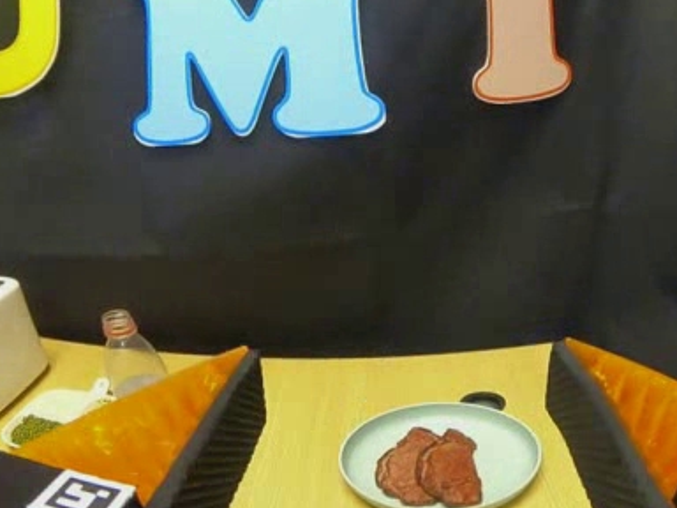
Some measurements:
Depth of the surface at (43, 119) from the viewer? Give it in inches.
29.4 inches
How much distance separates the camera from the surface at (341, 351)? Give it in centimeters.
84.1 centimeters
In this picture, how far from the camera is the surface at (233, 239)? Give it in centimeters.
78.8 centimeters
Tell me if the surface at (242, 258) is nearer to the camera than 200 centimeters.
Yes
